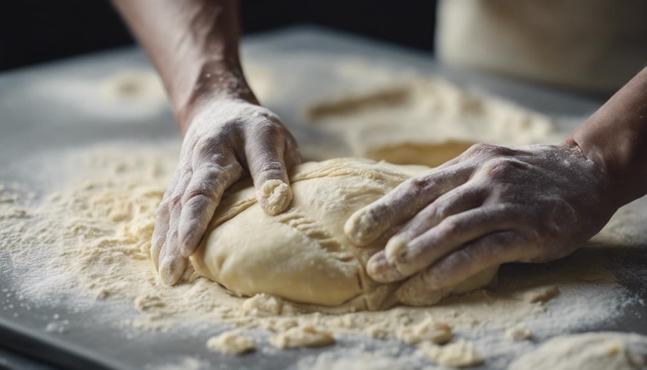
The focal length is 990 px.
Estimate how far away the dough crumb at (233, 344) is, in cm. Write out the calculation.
Edge pixels: (206, 342), (254, 342)
Actual size ≈ 2.7 cm
Size in the image = 254 - 206 = 48 px
Distance from the camera = focal length * actual size / size in the image = 990 * 2.7 / 48 = 55.7 cm
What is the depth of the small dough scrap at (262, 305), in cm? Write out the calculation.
Edge pixels: (242, 303), (283, 307)
Actual size ≈ 2.4 cm
Size in the image = sqrt((283 - 242)^2 + (307 - 303)^2) = 41 px
Distance from the camera = focal length * actual size / size in the image = 990 * 2.4 / 41 = 58.0 cm
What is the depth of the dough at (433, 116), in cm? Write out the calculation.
Edge pixels: (306, 113), (559, 135)
Actual size ≈ 23.6 cm
Size in the image = sqrt((559 - 306)^2 + (135 - 113)^2) = 254 px
Distance from the camera = focal length * actual size / size in the image = 990 * 23.6 / 254 = 92.0 cm
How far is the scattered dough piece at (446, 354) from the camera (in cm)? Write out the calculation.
Edge pixels: (418, 354), (478, 351)
Actual size ≈ 3.3 cm
Size in the image = sqrt((478 - 418)^2 + (354 - 351)^2) = 60 px
Distance from the camera = focal length * actual size / size in the image = 990 * 3.3 / 60 = 54.5 cm
